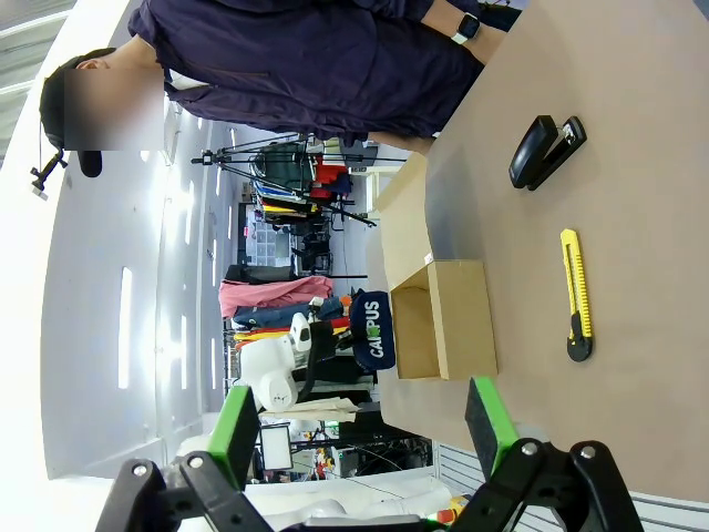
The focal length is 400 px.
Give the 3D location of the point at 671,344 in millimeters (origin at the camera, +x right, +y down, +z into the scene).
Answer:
(278, 61, 272)

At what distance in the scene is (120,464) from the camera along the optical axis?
8.735 feet

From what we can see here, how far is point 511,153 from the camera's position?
51.7cm

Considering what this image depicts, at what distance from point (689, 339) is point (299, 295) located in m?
2.195

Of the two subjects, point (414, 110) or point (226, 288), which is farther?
point (226, 288)

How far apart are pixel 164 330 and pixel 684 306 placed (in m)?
4.960

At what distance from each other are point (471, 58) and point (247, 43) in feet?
1.358

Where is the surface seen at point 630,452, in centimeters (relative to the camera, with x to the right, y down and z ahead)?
(27.4, 17.7, 30.6)

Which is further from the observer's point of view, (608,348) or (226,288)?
(226,288)

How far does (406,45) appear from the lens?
2.087ft

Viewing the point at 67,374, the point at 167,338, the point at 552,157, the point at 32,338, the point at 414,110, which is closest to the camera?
the point at 552,157

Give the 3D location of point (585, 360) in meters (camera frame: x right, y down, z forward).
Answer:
(0.254, 0.095, 0.388)

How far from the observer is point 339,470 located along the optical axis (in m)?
3.088

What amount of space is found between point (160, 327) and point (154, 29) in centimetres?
438.1

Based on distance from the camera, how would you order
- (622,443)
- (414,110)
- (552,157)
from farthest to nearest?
(414,110), (552,157), (622,443)

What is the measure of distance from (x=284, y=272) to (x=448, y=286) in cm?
195.3

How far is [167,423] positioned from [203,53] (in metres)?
4.577

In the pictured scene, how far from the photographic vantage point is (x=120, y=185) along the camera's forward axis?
3260mm

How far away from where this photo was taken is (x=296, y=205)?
5.152m

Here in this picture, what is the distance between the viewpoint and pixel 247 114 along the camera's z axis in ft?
2.451

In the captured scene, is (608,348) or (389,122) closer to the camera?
(608,348)

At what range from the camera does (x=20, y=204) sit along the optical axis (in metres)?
1.761

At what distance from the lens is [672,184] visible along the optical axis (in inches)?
10.43
